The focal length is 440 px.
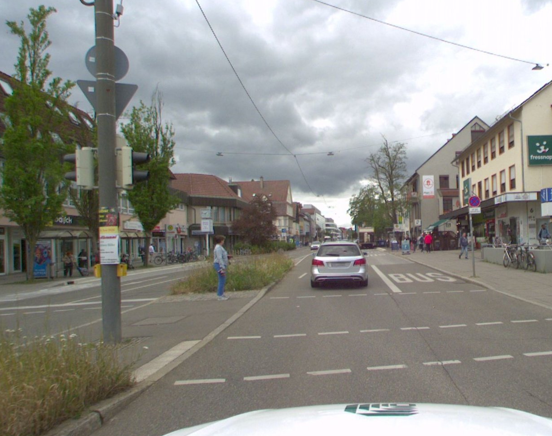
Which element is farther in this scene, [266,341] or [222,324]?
[222,324]

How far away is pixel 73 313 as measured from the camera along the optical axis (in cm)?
1174

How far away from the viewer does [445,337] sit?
6115 mm

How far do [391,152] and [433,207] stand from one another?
939cm

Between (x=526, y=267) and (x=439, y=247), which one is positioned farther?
(x=439, y=247)

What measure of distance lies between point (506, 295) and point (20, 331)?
32.8 feet

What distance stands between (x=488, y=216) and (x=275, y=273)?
2573 centimetres

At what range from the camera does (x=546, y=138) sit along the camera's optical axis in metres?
26.2

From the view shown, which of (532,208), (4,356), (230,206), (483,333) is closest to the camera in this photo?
(4,356)

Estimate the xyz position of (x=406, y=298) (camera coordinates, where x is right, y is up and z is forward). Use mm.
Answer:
(3286, -1978, 10354)

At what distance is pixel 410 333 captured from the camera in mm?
6528

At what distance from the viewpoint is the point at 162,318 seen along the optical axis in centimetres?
929

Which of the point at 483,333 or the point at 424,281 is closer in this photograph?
the point at 483,333

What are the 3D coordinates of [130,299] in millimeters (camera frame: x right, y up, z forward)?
(-3932, -2348, 13737)

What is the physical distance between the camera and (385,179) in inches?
2329

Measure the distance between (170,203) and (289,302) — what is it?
1072 inches

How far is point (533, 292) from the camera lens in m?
10.2

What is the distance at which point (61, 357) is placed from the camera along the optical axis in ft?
12.8

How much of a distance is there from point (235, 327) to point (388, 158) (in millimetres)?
52232

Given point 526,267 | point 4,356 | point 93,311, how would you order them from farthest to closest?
point 526,267, point 93,311, point 4,356

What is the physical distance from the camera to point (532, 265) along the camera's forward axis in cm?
1541

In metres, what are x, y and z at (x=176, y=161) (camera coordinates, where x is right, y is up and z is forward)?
(-7.09, 4.30, 36.59)

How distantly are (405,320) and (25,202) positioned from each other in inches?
877
